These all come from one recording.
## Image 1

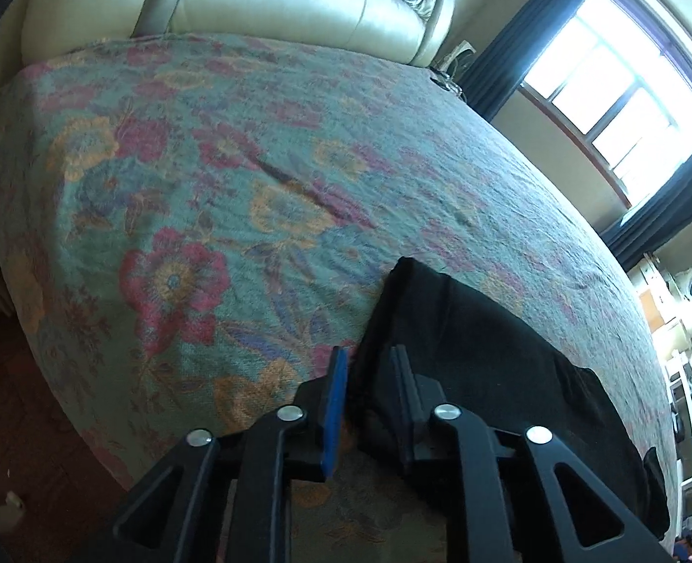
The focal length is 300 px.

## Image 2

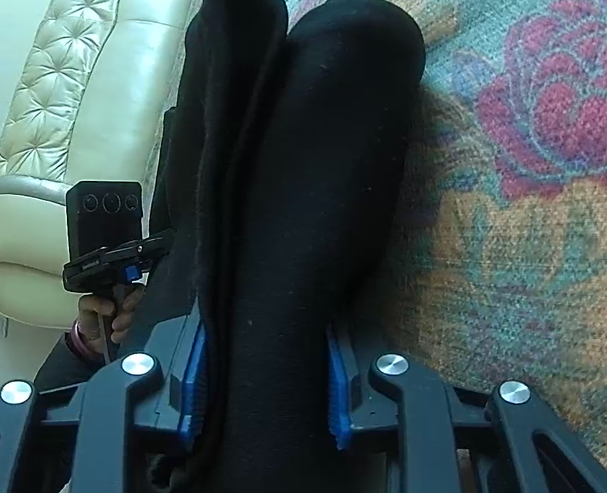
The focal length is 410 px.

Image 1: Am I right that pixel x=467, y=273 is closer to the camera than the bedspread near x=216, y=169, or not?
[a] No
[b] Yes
a
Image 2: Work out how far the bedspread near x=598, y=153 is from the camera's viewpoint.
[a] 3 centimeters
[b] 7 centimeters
b
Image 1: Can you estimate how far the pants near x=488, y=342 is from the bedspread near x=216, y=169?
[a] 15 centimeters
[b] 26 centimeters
b
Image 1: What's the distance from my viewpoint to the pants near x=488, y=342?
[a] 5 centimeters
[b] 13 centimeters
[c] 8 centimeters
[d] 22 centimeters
d
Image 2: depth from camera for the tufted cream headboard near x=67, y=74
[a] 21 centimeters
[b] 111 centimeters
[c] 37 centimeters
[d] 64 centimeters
b
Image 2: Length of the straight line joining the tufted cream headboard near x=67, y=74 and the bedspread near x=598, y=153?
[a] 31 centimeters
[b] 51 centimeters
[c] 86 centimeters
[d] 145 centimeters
d
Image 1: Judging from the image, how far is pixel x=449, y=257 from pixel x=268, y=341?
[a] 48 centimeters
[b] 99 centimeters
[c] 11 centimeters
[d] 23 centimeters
d
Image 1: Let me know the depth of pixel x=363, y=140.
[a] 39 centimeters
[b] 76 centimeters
a
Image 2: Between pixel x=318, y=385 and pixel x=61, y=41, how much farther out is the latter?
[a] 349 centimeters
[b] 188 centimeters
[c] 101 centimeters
c
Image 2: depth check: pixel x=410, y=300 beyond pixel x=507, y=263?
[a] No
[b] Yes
b
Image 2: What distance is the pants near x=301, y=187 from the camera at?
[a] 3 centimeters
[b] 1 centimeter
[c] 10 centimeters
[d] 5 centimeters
c
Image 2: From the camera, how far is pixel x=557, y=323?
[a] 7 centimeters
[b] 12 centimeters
a
